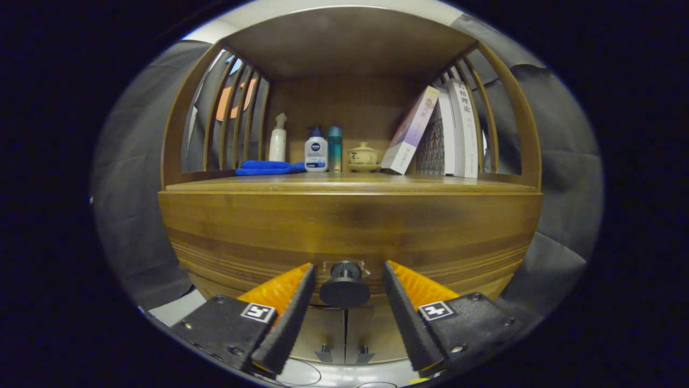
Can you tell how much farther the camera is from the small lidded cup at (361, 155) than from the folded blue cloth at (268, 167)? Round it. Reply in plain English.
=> Something like 0.05 m.
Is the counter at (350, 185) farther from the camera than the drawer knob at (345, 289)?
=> Yes
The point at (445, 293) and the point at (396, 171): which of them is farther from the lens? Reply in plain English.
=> That's the point at (396, 171).
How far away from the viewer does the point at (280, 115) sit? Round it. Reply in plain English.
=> I'd say 0.42 m.
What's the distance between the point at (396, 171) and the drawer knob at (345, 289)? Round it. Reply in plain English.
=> About 0.26 m, straight-line.
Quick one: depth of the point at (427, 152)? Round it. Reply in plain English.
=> 0.40 m.
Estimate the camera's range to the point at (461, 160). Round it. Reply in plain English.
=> I'd estimate 0.29 m.
